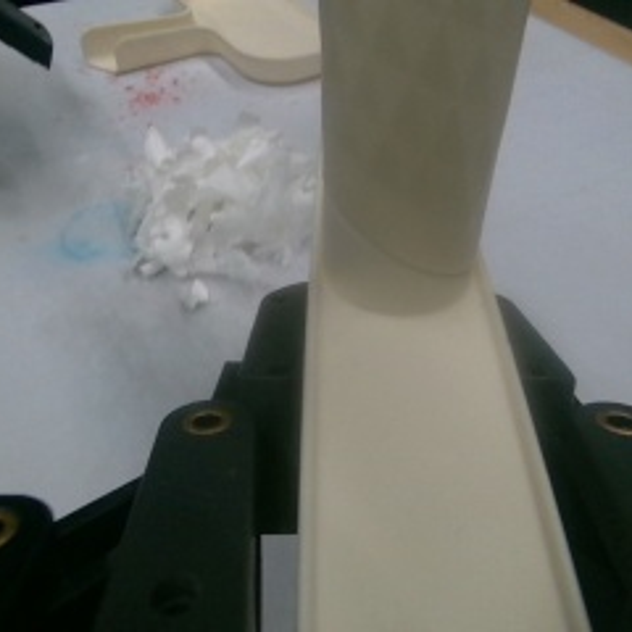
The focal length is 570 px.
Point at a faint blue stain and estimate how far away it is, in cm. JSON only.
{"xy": [93, 230], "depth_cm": 28.4}
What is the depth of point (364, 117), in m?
0.07
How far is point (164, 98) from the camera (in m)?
0.37
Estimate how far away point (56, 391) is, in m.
0.22
